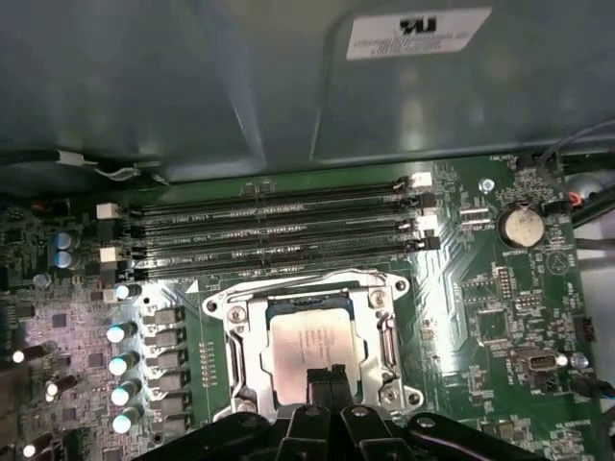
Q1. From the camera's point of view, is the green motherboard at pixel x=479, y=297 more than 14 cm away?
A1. yes

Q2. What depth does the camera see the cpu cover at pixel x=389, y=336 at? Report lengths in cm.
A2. about 18.4 cm

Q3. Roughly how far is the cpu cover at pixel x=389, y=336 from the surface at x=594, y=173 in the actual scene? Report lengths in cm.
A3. about 15.7 cm

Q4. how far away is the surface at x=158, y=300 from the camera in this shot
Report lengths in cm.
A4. about 18.7 cm

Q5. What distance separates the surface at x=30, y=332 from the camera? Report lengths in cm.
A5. about 18.4 cm

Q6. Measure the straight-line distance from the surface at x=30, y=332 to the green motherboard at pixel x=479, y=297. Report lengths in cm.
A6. about 22.4 cm

